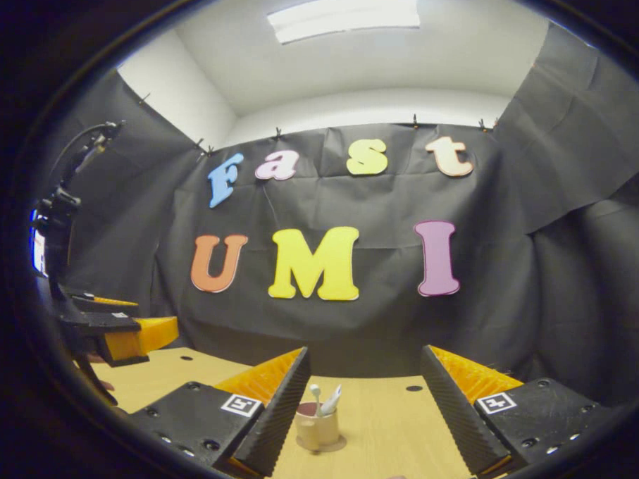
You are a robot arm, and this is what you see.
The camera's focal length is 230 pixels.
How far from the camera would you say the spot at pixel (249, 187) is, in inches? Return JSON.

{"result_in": 46.9}

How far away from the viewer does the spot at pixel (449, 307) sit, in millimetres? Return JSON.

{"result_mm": 623}

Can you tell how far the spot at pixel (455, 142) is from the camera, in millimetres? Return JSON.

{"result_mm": 904}

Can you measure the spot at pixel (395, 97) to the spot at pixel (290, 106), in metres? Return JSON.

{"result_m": 1.216}

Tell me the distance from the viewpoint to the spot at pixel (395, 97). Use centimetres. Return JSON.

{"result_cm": 189.9}

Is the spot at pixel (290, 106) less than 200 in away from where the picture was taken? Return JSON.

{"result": true}

